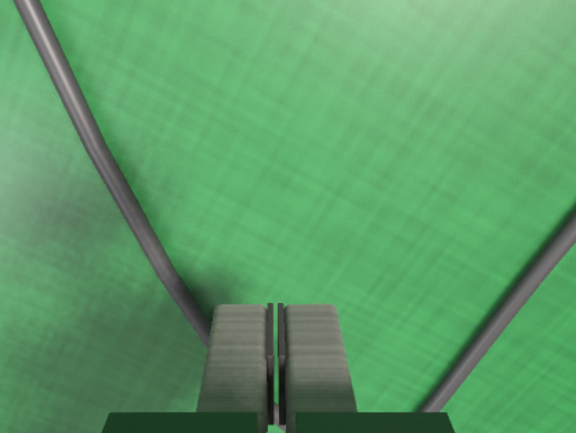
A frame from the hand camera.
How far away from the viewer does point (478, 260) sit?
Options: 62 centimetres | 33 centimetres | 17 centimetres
17 centimetres
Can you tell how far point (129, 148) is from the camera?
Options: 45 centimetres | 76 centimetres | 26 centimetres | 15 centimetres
15 centimetres
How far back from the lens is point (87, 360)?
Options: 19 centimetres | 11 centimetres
19 centimetres
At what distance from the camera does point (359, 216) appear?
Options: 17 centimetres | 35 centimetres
17 centimetres
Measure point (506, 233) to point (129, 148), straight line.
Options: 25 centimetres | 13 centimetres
13 centimetres
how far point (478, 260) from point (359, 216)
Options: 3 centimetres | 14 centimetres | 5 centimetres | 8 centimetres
5 centimetres
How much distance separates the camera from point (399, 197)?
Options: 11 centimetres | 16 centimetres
16 centimetres
